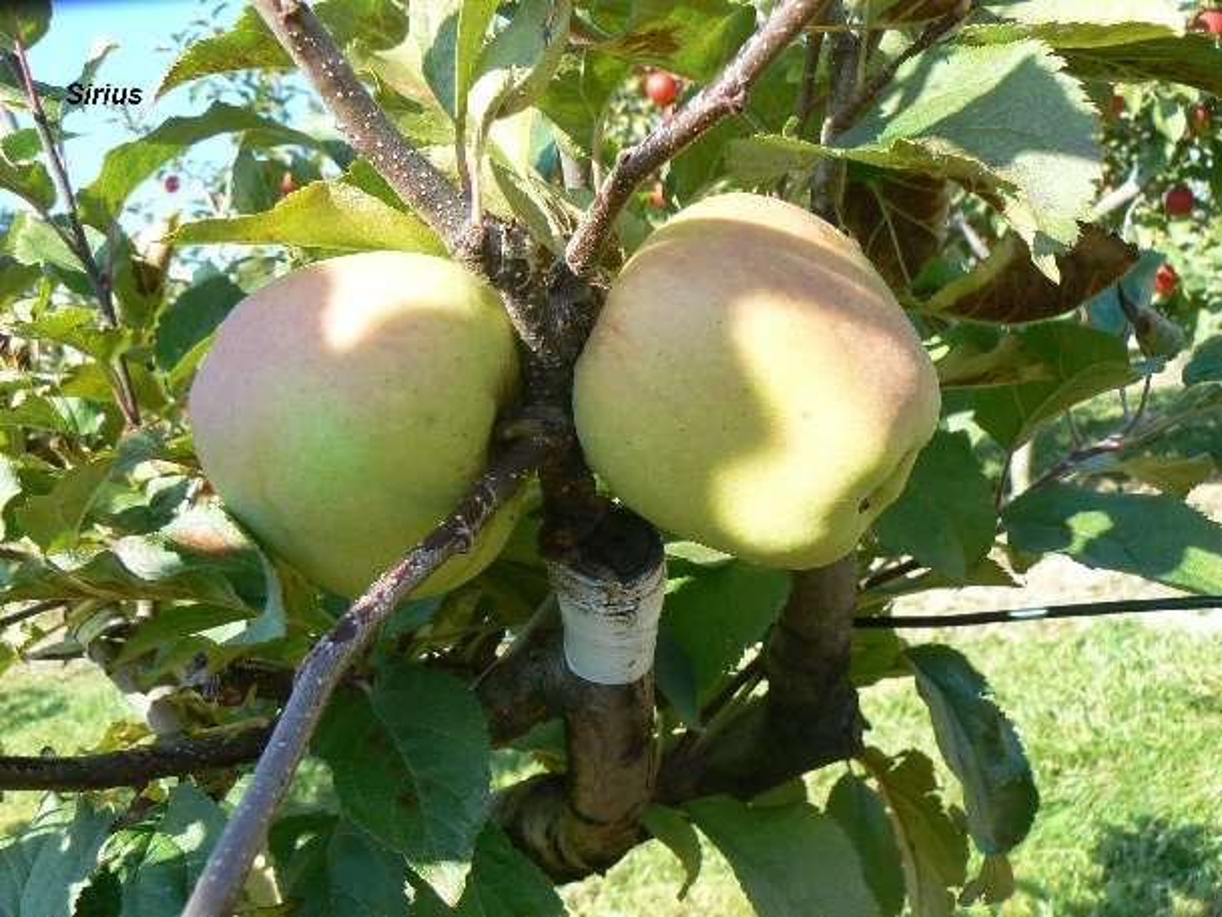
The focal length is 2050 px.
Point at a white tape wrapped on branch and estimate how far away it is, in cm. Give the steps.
Location: (608, 623)
Edge pixels: (598, 578), (623, 683)
Span in the image = sqrt((623 - 598)^2 + (683 - 578)^2) = 108 px
Real span ≈ 2.6 cm
Distance = focal length * real span / span in the image = 2050 * 2.6 / 108 = 49.4 cm
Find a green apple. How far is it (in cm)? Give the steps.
Location: (755, 386)
Edge pixels: (667, 225), (847, 550)
Span in the image = sqrt((847 - 667)^2 + (550 - 225)^2) = 372 px
Real span ≈ 7.8 cm
Distance = focal length * real span / span in the image = 2050 * 7.8 / 372 = 43.0 cm
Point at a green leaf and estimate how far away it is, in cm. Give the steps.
Location: (974, 137)
Edge pixels: (733, 145), (1098, 149)
Span in the image = sqrt((1098 - 733)^2 + (149 - 145)^2) = 365 px
Real span ≈ 7.5 cm
Distance = focal length * real span / span in the image = 2050 * 7.5 / 365 = 42.1 cm
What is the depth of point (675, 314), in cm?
42.9
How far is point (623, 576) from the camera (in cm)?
48.6
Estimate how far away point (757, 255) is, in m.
0.436
